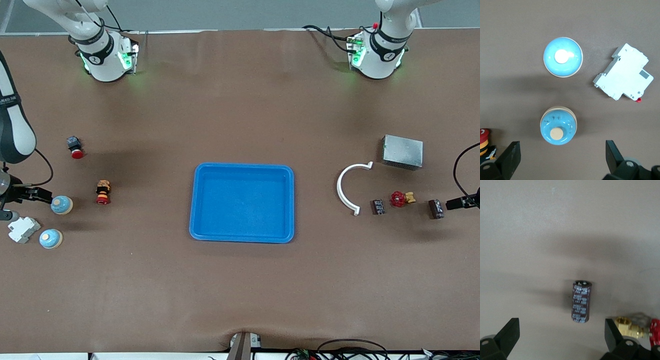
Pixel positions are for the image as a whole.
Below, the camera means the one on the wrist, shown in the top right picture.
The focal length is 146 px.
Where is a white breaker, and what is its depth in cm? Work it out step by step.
Position in the image: (624, 72)
Opposite edges: (611, 98), (643, 53)
Apparent size = sqrt((643 - 611)^2 + (98 - 53)^2) = 55 px
True size ≈ 7.7 cm
Distance = focal length * true size / apparent size = 146 * 7.7 / 55 = 20.4 cm
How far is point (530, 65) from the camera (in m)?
0.243
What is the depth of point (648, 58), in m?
0.240
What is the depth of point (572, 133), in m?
0.230
